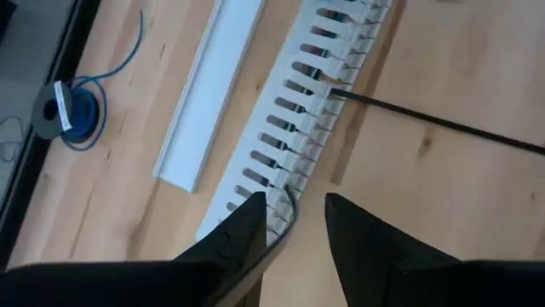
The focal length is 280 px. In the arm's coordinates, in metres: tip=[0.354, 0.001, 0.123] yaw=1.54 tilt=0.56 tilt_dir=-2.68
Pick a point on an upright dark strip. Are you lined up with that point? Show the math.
Upright dark strip: pixel (294, 211)
Going straight down, the gripper lands at: (331, 199)
Gap right in the image ≈ -0.033 m
Gap up in the image ≈ -0.010 m
Image right, in the arm's axes = (cos(yaw), sin(yaw)) = (cos(1.54), sin(1.54)) = (0.031, 1.000)
Image up, in the arm's axes = (-sin(yaw), cos(yaw)) = (-1.000, 0.031)
Move = gap right * image right + gap up * image up = -0.033 * (0.031, 1.000) + (-0.010) * (-1.000, 0.031) = (0.009, -0.033) m
New position = tip + move = (0.354, 0.001) + (0.009, -0.033) = (0.363, -0.032) m
Length of the move = sqrt(0.009^2 + (-0.033)^2) = 0.034 m
Lined up (within 0.02 m)? 0.034 >= 0.02, so no
